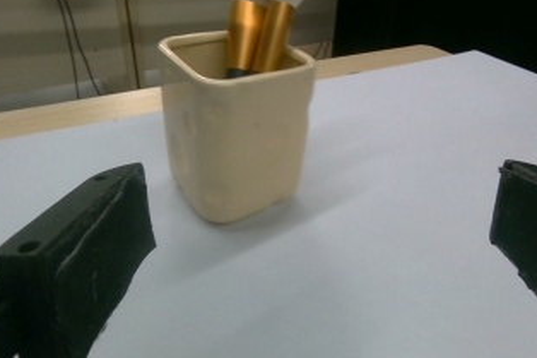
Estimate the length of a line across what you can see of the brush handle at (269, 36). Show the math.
Real size ≈ 1.8 cm
Edge pixels: (260, 34), (287, 41)
Size in the image = √((287 − 260)² + (41 − 34)²) = 28 px
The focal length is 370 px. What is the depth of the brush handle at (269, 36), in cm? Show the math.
Distance = focal length × real size / size in the image = 370 × 1.8 / 28 = 23.8 cm
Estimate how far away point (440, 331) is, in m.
0.21
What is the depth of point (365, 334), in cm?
20.3
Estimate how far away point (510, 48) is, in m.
1.07
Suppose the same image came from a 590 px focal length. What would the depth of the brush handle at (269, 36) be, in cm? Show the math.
Distance = focal length × real size / size in the image = 590 × 1.8 / 28 = 37.9 cm
